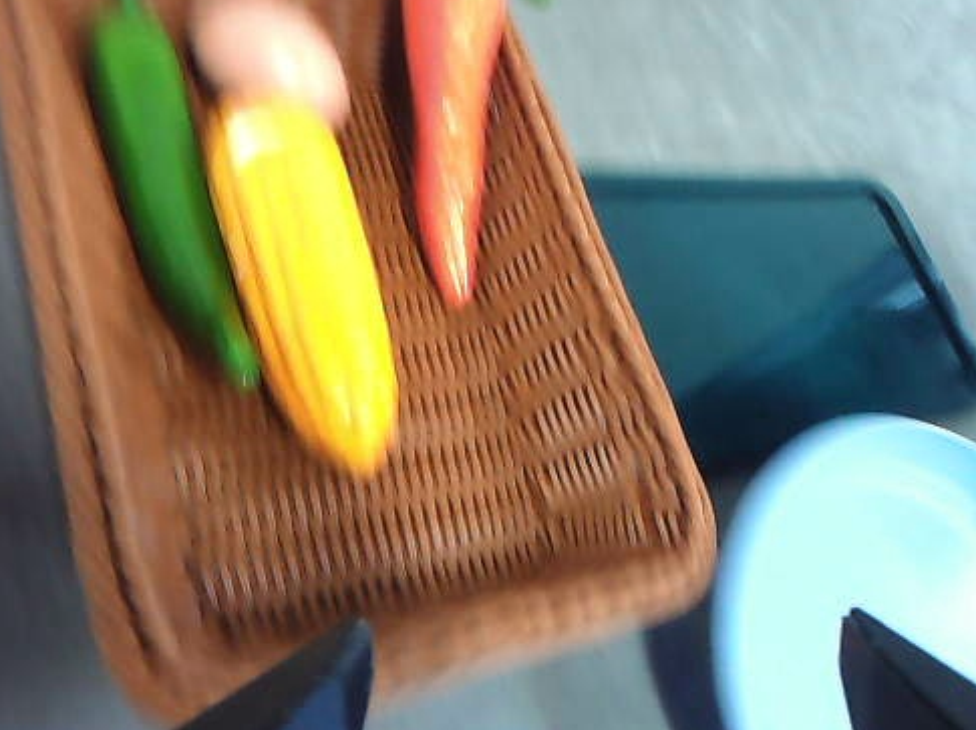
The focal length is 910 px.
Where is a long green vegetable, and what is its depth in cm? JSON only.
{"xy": [164, 167], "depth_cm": 31.5}
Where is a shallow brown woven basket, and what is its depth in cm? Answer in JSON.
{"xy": [554, 519], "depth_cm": 35.7}
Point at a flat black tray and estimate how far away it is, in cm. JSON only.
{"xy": [795, 296], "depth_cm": 51.1}
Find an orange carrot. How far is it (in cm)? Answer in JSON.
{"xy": [449, 97], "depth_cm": 37.0}
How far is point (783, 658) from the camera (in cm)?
39.7
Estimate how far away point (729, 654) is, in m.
0.376
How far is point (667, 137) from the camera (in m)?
0.525
